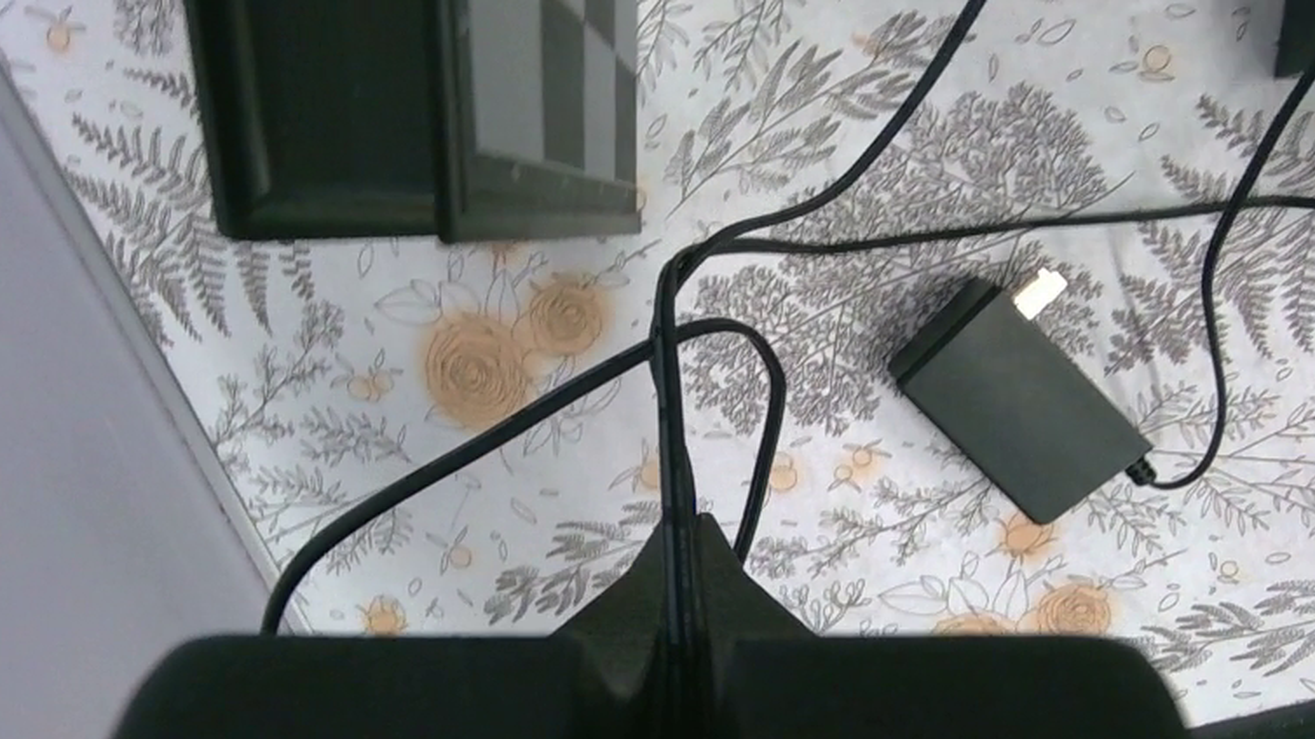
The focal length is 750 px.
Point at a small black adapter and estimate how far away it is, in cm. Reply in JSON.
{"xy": [989, 379], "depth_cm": 23.3}
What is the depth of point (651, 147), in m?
0.26
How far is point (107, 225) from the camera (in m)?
0.28
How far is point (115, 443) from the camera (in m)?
0.31
